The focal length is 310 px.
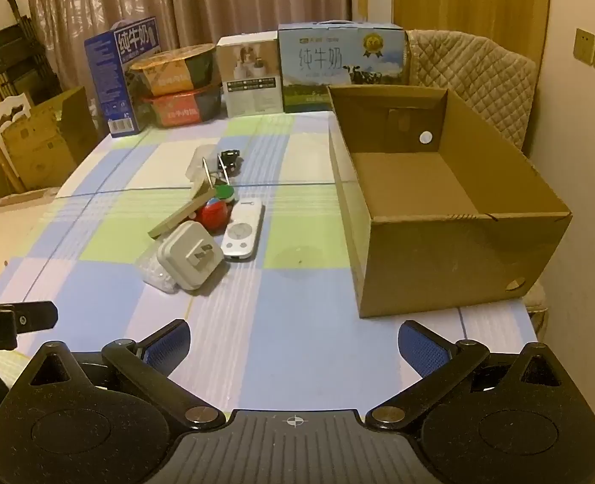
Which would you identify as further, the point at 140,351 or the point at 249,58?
the point at 249,58

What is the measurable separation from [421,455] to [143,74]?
2.484 feet

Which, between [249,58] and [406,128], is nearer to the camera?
[406,128]

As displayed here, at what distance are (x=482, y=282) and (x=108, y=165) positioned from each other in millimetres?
713

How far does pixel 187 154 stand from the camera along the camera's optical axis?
594mm

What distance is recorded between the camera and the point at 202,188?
45.4cm

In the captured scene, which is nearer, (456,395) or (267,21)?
(456,395)

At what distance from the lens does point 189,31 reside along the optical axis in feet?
4.20

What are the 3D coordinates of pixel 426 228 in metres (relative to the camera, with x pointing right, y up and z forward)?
(0.099, 0.011, 0.233)

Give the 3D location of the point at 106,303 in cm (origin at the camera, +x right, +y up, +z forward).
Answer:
(-24.0, -7.6, 34.5)

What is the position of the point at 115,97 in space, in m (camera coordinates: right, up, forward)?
(-0.436, 0.349, 0.620)

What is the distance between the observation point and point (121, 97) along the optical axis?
0.62 meters

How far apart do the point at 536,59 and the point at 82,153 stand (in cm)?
177.1

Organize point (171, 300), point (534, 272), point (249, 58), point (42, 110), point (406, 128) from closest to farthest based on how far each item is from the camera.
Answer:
point (534, 272) < point (171, 300) < point (406, 128) < point (249, 58) < point (42, 110)

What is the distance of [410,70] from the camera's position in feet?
2.25

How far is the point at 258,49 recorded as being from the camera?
1.930 feet

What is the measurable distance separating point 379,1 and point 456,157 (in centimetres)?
63.6

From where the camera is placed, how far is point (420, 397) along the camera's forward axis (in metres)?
0.06

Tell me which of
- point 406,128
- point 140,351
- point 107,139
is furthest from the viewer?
point 107,139

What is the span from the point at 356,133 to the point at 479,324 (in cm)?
36.6

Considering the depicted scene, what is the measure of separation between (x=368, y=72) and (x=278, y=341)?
59.8 centimetres

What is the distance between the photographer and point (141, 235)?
17.10 inches

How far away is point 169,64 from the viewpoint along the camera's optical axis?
1.842 feet
